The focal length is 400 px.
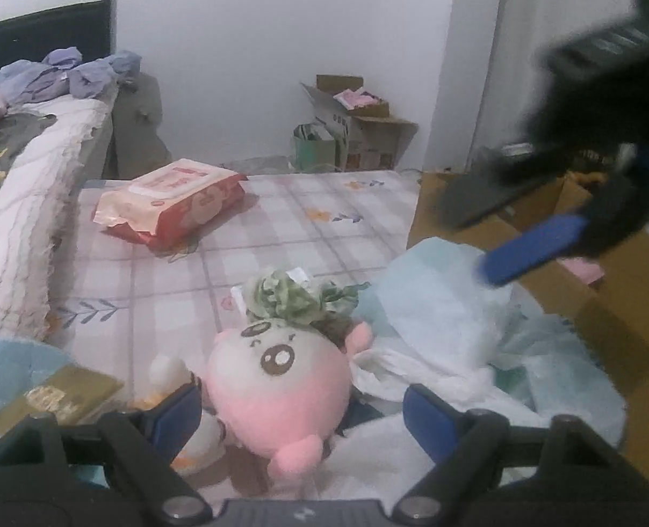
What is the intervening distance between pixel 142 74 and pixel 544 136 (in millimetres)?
1895

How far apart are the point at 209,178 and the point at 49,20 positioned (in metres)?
1.562

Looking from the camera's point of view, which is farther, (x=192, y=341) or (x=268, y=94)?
(x=268, y=94)

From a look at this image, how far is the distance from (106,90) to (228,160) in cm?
87.1

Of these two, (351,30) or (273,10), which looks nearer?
(273,10)

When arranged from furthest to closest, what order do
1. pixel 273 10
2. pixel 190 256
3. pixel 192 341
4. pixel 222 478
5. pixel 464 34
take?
pixel 273 10 > pixel 464 34 > pixel 190 256 > pixel 192 341 > pixel 222 478

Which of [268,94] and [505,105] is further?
[268,94]

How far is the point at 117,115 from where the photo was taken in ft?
5.277

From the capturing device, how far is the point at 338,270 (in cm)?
43.5

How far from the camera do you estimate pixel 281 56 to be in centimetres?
177.5

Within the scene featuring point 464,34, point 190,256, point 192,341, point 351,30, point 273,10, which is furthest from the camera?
point 351,30

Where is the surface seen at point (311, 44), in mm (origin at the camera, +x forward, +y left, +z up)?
(1796, 50, 1103)

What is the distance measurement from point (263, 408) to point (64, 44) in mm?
1844

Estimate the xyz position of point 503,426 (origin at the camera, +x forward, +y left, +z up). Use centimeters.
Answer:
(8.8, -4.6, -4.0)

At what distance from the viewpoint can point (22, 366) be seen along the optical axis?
0.200 m

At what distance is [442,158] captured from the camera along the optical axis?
69.95 inches

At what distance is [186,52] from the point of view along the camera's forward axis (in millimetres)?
1589

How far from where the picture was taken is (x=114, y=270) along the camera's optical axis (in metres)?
0.383

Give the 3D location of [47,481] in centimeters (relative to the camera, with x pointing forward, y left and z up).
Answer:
(5.2, 5.1, -3.9)

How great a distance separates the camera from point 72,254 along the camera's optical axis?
0.387 m

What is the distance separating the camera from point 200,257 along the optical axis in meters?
0.426

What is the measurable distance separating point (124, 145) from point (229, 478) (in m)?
1.878

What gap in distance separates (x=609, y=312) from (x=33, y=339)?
1.364 ft
